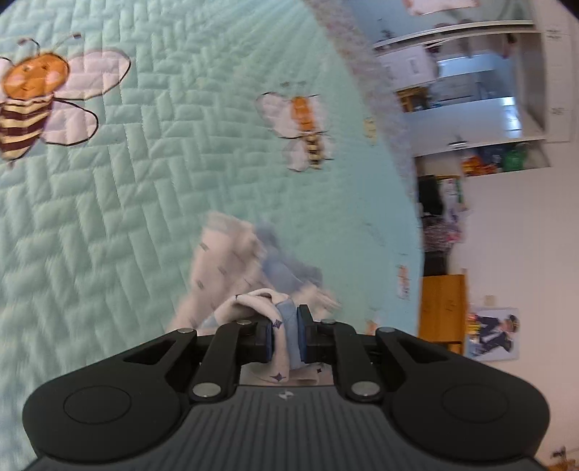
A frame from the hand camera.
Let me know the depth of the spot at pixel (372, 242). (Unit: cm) Maybe 54.9 cm.
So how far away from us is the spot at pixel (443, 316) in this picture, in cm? 134.9 cm from the camera.
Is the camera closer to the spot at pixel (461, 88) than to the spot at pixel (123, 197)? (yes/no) No.
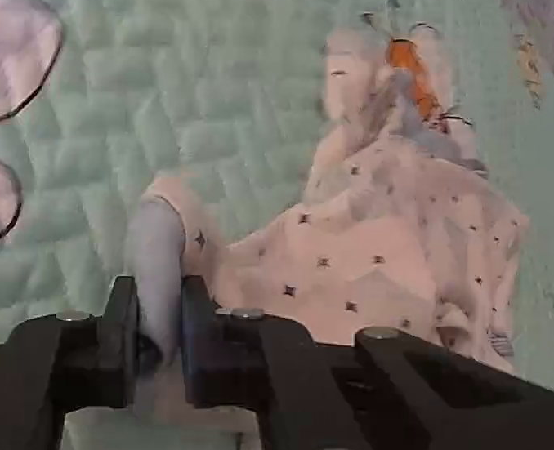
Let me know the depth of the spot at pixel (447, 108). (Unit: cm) Maybe 43.8 cm.
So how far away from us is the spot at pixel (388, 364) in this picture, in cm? 9.3 cm from the camera.
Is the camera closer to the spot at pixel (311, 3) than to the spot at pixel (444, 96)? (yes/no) Yes.
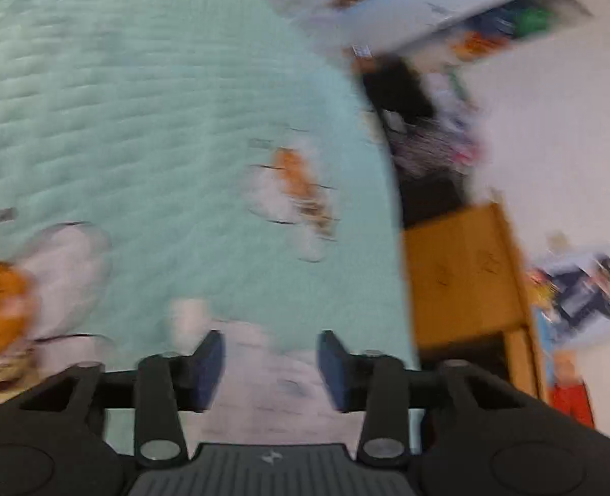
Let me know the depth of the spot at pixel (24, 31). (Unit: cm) Maybe 18.0 cm.
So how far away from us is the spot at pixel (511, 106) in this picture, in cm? 176.6 cm from the camera.
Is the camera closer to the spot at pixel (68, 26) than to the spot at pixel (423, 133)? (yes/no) Yes.
